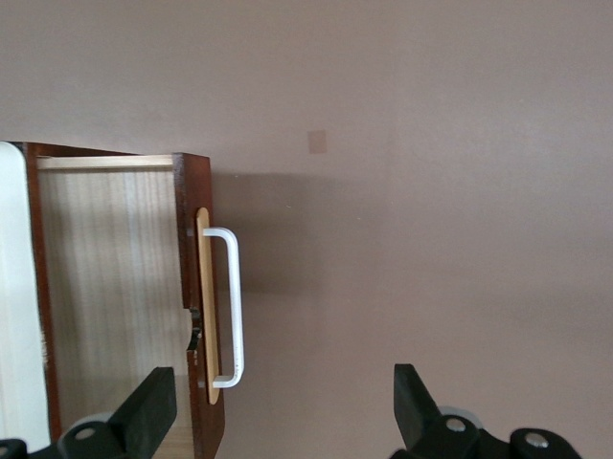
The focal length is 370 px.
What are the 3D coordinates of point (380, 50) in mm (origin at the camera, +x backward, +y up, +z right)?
(-461, 231, 89)

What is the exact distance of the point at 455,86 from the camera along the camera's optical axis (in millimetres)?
461

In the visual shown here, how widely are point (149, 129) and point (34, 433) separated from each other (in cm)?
36.4

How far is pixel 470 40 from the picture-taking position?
45.1 centimetres

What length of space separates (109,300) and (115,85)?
0.968ft

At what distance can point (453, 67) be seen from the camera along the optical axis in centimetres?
45.7

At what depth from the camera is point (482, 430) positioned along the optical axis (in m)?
0.11

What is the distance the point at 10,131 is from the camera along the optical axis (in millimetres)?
517

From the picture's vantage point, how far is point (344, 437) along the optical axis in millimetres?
556

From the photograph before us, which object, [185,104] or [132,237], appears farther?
[185,104]

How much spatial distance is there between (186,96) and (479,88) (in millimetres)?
375

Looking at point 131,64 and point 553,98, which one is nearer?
point 553,98

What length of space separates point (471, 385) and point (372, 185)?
0.32m

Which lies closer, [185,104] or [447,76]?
[447,76]

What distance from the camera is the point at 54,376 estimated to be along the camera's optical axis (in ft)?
1.15

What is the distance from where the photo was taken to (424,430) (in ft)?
0.36

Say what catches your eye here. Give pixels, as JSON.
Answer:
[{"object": "white handle", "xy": [236, 306]}]

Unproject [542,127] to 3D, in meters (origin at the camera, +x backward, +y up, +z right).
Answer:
(-0.460, 0.134, 0.291)
